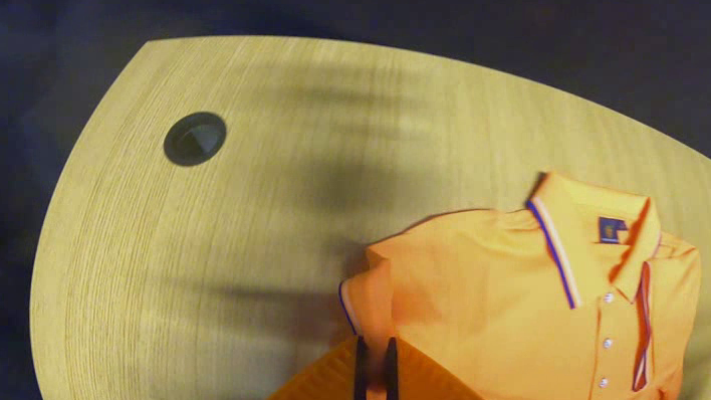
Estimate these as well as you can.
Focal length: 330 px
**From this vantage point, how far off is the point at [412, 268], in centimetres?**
21 centimetres

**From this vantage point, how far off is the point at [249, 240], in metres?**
0.22 metres

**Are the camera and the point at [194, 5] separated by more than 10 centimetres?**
Yes

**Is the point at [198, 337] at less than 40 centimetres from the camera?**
Yes

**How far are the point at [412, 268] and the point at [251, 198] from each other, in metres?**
0.13 metres

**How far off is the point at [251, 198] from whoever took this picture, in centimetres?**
23 centimetres

